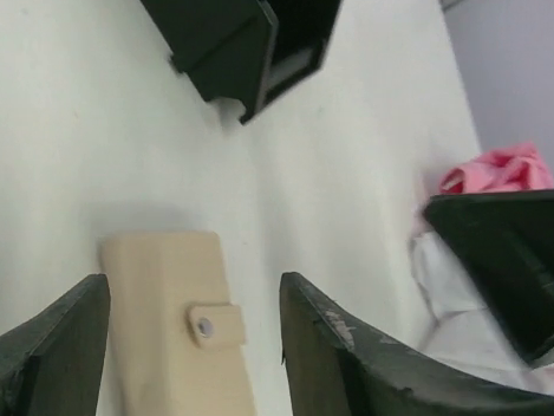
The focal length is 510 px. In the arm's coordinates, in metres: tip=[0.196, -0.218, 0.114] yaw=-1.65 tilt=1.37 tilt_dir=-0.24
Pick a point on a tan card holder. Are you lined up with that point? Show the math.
Tan card holder: pixel (177, 332)
Spot straight below the gripper: (46, 344)
Error right in the image ~ 0.062 m
Error up in the image ~ 0.012 m
Image right, in the arm's axes = (cos(yaw), sin(yaw)) = (cos(-1.65), sin(-1.65)) = (-0.079, -0.997)
Image up, in the arm's axes = (-sin(yaw), cos(yaw)) = (0.997, -0.079)
Move = error right * image right + error up * image up = 0.062 * (-0.079, -0.997) + 0.012 * (0.997, -0.079) = (0.007, -0.063) m
Target = tip + move = (0.196, -0.218) + (0.007, -0.063) = (0.203, -0.281) m
Distance to move = sqrt(0.007**2 + (-0.063)**2) = 0.063 m
Lined up (within 0.02 m)? 0.063 >= 0.02, so no
